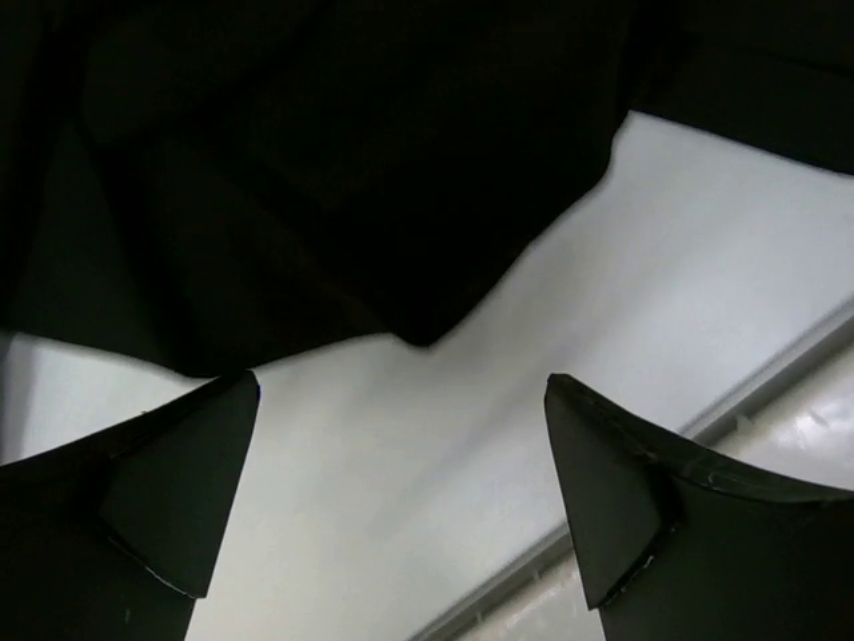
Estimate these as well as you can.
Relative to the TCP, is the trousers near [335, 160] off to the right?
[A] Yes
[B] No
=> B
